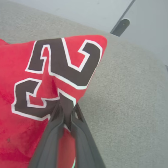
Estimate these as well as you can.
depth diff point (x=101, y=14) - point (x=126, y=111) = 20.1 centimetres
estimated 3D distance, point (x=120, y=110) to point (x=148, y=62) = 18.5 centimetres
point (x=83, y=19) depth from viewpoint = 49.6 centimetres
